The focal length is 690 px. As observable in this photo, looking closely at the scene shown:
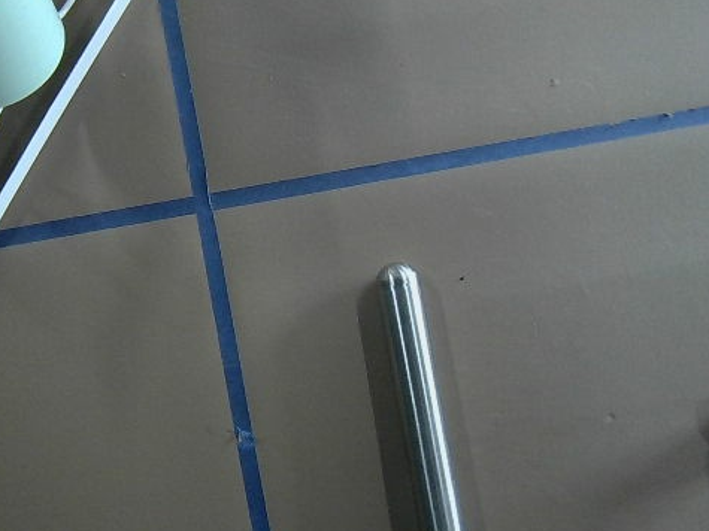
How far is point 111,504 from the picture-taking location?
0.380 meters

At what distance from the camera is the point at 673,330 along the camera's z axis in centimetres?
40.0

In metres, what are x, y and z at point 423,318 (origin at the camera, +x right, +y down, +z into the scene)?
(0.037, 0.029, 0.382)

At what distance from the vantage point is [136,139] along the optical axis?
1.253ft

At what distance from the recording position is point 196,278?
0.384 meters

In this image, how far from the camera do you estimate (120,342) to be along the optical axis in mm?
381

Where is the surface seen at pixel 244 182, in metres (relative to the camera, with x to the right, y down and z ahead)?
(-0.062, -0.046, 0.386)

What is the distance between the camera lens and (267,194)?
15.22 inches

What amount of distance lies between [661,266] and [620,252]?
0.081 ft

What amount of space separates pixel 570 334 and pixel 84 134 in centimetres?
29.4

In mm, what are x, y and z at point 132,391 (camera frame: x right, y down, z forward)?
(-124, 70, 381)

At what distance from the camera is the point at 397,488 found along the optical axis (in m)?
0.391

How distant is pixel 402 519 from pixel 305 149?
0.704ft

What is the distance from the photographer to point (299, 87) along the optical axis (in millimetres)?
387

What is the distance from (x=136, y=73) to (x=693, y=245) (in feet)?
1.070

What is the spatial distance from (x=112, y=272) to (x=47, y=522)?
0.475ft

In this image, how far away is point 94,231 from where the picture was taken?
0.380m

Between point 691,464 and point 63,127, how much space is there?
1.313ft
